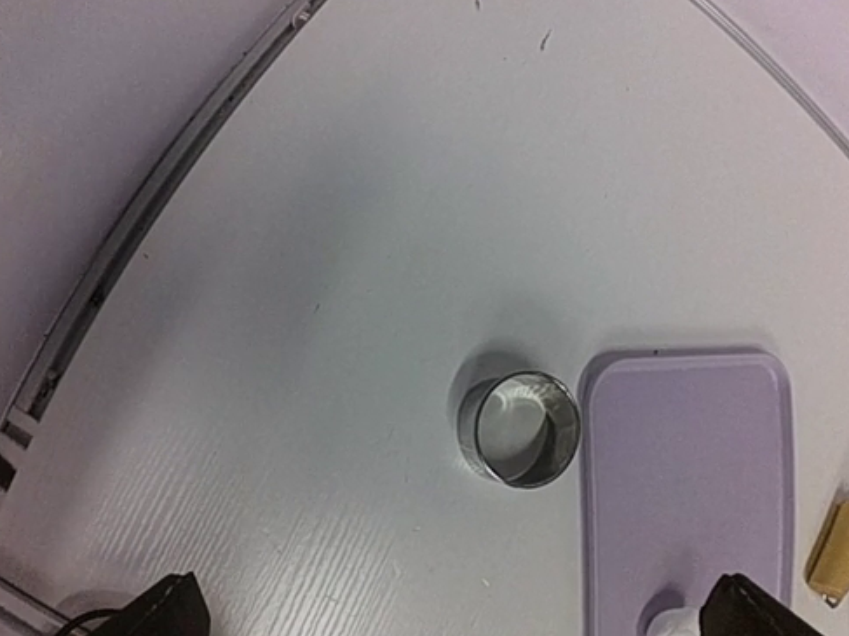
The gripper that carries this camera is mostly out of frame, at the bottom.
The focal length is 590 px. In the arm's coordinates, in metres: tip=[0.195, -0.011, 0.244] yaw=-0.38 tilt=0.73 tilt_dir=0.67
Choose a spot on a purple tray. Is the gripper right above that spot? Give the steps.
Purple tray: pixel (687, 469)
Going straight down, the gripper lands at: (285, 474)
Gap right in the picture ≈ 0.294 m
Gap up in the picture ≈ -0.011 m
Picture right, in the arm's axes = (cos(yaw), sin(yaw)) = (cos(-0.38), sin(-0.38)) = (0.929, -0.371)
Picture up, in the arm's axes = (-sin(yaw), cos(yaw)) = (0.371, 0.929)
Move = gap right × picture right + gap up × picture up = 0.294 × (0.929, -0.371) + (-0.011) × (0.371, 0.929) = (0.269, -0.119) m
New position = tip + move = (0.195, -0.011) + (0.269, -0.119) = (0.464, -0.130) m
Length of the move = √(0.269² + (-0.119)²) = 0.294 m
Lined up (within 0.02 m)? 0.294 ≥ 0.02, so no
